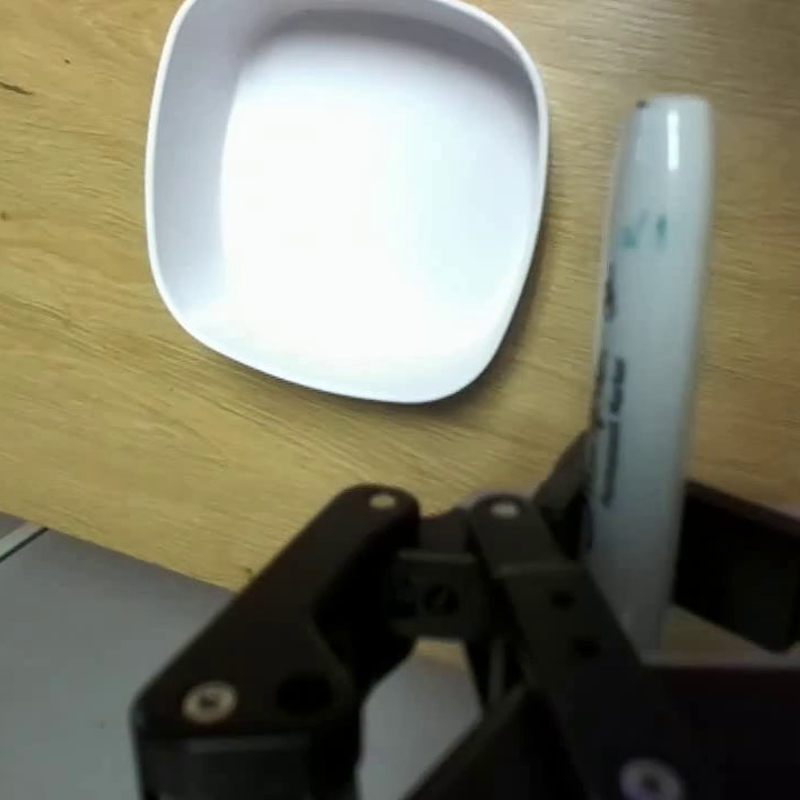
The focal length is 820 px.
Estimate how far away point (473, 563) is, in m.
0.121
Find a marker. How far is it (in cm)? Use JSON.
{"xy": [662, 185], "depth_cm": 12.5}
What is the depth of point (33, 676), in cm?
88.4
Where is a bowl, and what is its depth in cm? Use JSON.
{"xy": [347, 129], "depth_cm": 39.8}
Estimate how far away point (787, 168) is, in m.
0.359
